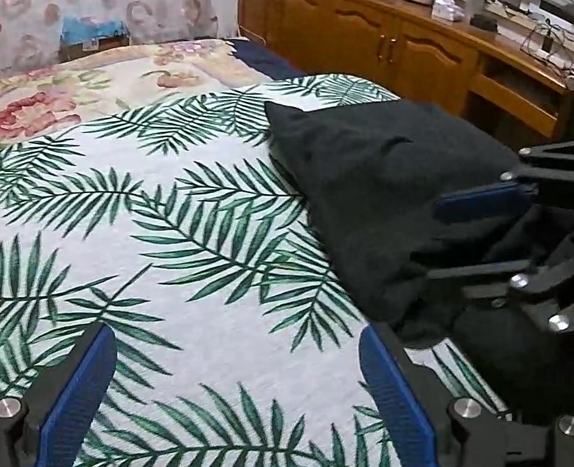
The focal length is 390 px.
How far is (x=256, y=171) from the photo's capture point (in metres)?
0.302

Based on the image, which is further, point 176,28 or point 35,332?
point 176,28

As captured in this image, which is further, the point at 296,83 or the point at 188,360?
the point at 296,83

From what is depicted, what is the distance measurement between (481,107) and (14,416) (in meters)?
1.552

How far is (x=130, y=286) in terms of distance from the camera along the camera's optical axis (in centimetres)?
20.6

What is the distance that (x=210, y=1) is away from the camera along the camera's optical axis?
1.897 m

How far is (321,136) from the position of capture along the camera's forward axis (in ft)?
1.015

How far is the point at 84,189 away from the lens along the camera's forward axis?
0.261 metres

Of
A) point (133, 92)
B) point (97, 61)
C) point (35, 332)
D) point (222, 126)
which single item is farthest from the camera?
point (97, 61)

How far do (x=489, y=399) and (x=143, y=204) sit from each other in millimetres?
251

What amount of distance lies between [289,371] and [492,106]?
1.508 meters

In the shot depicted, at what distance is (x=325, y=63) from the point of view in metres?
1.703

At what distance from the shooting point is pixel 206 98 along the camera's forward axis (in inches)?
15.37

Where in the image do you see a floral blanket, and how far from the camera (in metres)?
(44, 102), 0.912 metres

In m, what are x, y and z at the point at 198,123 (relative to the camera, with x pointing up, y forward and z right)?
(0.103, 0.350, -0.081)

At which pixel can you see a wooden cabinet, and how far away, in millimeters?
[375,26], 1408 millimeters

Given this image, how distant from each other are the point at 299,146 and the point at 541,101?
1164 mm

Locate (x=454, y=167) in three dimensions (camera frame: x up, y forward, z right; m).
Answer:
(0.047, 0.265, 0.123)

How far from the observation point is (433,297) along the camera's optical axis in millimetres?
213
